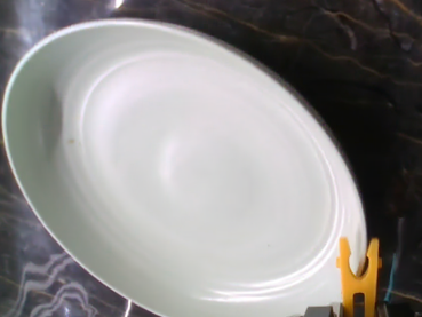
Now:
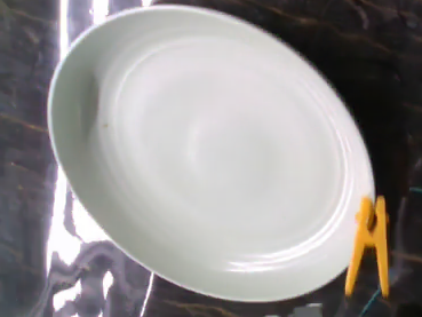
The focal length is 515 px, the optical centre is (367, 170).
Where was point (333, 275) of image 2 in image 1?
out of view
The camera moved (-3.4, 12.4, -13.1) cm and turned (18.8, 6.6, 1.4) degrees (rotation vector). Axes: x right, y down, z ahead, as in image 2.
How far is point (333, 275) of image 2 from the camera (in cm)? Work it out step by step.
In image 1: out of view, so can't triangulate
Depth ≈ 39.2 cm
